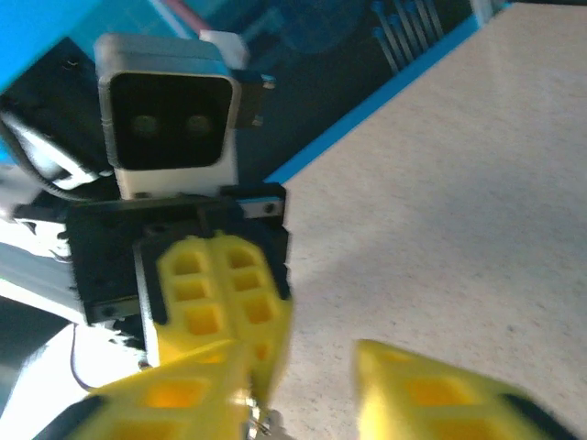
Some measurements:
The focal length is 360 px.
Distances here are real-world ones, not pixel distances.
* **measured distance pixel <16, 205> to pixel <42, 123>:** 4 inches
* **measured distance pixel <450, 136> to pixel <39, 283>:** 22 inches
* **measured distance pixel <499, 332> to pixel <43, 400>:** 33 inches
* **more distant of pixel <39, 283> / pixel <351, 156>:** pixel <351, 156>
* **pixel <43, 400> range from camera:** 29 inches
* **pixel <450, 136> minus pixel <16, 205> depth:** 10 inches
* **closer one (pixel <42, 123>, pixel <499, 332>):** pixel <42, 123>
